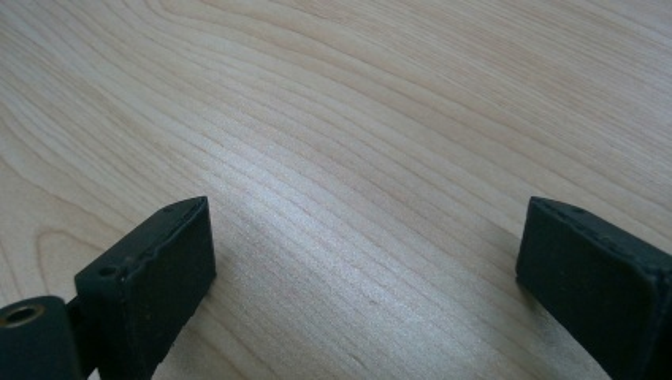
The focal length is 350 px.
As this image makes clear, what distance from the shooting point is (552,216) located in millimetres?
75

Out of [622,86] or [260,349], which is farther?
[622,86]

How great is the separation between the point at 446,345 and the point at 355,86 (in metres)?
0.093

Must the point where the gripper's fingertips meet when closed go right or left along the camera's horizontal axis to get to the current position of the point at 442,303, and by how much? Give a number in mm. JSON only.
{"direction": "right", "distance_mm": 21}

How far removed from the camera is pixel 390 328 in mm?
93

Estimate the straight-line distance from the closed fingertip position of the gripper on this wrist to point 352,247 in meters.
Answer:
0.015

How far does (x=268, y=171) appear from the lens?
0.377 ft

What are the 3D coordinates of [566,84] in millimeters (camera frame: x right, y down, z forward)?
(89, -40, 131)

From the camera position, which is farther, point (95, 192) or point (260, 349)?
point (95, 192)

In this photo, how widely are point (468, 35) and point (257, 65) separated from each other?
89mm

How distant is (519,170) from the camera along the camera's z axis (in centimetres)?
11.4

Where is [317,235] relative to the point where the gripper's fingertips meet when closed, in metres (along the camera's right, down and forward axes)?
(-0.014, 0.007, -0.008)

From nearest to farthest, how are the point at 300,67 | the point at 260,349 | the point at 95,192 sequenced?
the point at 260,349 < the point at 95,192 < the point at 300,67

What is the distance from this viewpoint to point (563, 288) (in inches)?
2.81

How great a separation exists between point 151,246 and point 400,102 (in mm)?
97

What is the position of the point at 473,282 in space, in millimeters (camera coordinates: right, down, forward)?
(39, 27, 98)

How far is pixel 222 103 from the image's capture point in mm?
128

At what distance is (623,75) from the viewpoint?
0.133 meters

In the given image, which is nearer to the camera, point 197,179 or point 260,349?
point 260,349

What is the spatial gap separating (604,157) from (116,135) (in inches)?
6.70

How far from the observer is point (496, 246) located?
10.3 centimetres

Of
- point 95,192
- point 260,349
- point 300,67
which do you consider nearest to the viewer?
point 260,349

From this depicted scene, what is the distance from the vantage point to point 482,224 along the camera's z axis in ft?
0.348

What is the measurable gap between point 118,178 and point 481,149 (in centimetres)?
12.3

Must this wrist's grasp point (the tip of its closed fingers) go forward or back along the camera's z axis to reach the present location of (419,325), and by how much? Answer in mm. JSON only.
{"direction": "back", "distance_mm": 19}

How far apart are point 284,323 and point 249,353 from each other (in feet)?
0.038

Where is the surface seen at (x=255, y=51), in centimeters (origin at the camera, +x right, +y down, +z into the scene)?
(-3.3, -5.7, 14.1)
